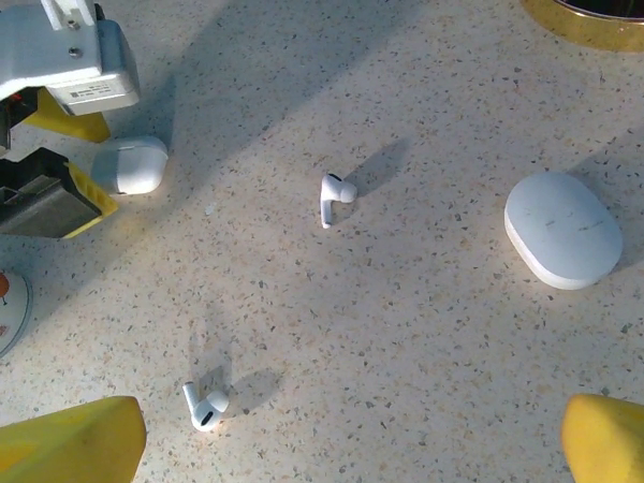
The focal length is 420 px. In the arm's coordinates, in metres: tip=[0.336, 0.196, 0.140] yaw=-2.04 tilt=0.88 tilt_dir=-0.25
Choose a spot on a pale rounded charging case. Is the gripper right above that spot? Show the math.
Pale rounded charging case: pixel (564, 233)
Going straight down, the gripper lands at: (417, 426)
Offset right in the image ≈ 0.076 m
Offset up in the image ≈ 0.081 m
Image right, in the arm's axes = (cos(yaw), sin(yaw)) = (cos(-2.04), sin(-2.04)) = (-0.452, -0.892)
Image up, in the arm's axes = (-sin(yaw), cos(yaw)) = (0.892, -0.452)
Move = offset right × image right + offset up × image up = 0.076 × (-0.452, -0.892) + 0.081 × (0.892, -0.452) = (0.038, -0.104) m
Target = tip + move = (0.336, 0.196) + (0.038, -0.104) = (0.374, 0.092) m
Length of the move = √(0.038² + (-0.104)²) = 0.111 m
Lined up (within 0.02 m)? 0.111 ≥ 0.02, so no
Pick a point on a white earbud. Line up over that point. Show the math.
White earbud: pixel (337, 190)
Going straight down, the gripper lands at: (417, 426)
Offset right in the image ≈ -0.037 m
Offset up in the image ≈ 0.133 m
Image right, in the arm's axes = (cos(yaw), sin(yaw)) = (cos(-2.04), sin(-2.04)) = (-0.452, -0.892)
Image up, in the arm's axes = (-sin(yaw), cos(yaw)) = (0.892, -0.452)
Move = offset right × image right + offset up × image up = -0.037 × (-0.452, -0.892) + 0.133 × (0.892, -0.452) = (0.135, -0.027) m
Target = tip + move = (0.336, 0.196) + (0.135, -0.027) = (0.471, 0.169) m
Length of the move = √(0.135² + (-0.027)²) = 0.138 m
Already lined up (within 0.02 m)? 0.138 ≥ 0.02, so no
